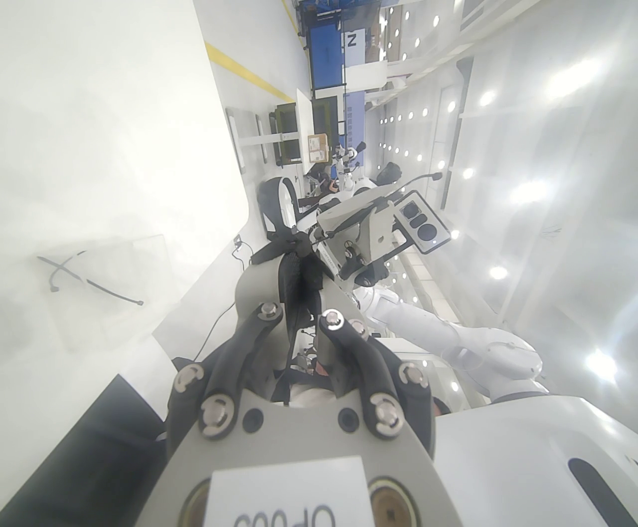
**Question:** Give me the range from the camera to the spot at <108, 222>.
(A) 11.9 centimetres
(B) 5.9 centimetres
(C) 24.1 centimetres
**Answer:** C

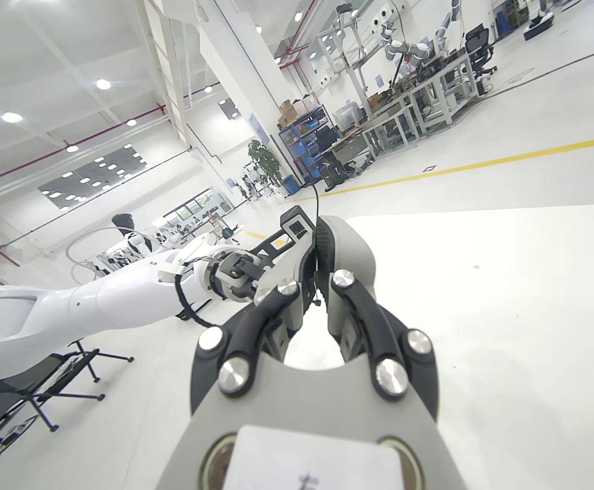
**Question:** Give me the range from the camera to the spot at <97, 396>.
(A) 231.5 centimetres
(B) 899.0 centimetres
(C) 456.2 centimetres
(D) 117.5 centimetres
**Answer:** A

